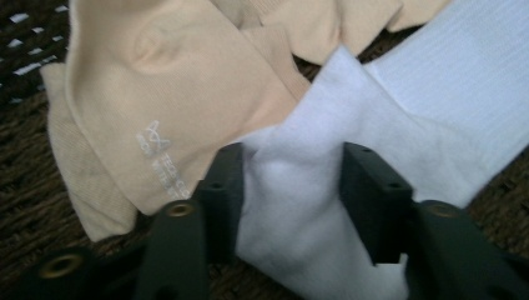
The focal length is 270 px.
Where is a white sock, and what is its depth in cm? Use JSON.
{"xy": [300, 243], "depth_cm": 9.0}
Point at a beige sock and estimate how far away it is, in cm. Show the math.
Pixel: (175, 88)
Endpoints: (85, 137), (228, 20)
Apparent span = sqrt((228 - 85)^2 + (137 - 20)^2) = 185 px
True span: about 7.9 cm
Distance = focal length * true span / apparent span = 270 * 7.9 / 185 = 11.5 cm
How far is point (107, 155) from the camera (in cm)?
10.2
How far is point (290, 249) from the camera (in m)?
0.090
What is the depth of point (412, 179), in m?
0.100
